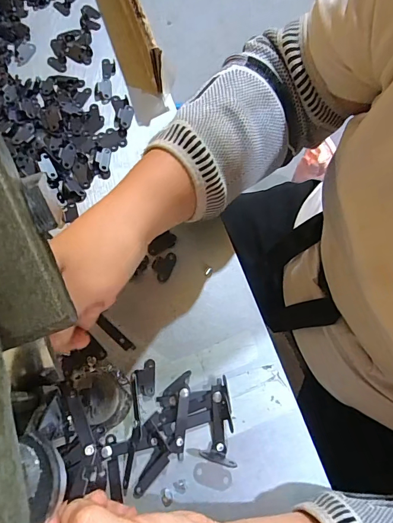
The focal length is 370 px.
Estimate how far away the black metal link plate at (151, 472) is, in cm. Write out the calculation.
Edge pixels: (166, 451), (134, 497)
Physical span ≈ 4.3 cm
Apparent span = √((166 - 134)² + (497 - 451)²) = 56 px
Distance = focal length · physical span / apparent span = 370 · 4.3 / 56 = 28.4 cm
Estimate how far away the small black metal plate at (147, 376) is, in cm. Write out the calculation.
Edge pixels: (148, 359), (148, 397)
Physical span ≈ 3.2 cm
Apparent span = 397 - 359 = 38 px
Distance = focal length · physical span / apparent span = 370 · 3.2 / 38 = 31.2 cm
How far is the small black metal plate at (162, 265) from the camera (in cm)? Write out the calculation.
Edge pixels: (165, 255), (165, 282)
Physical span ≈ 2.5 cm
Apparent span = 282 - 255 = 27 px
Distance = focal length · physical span / apparent span = 370 · 2.5 / 27 = 34.3 cm
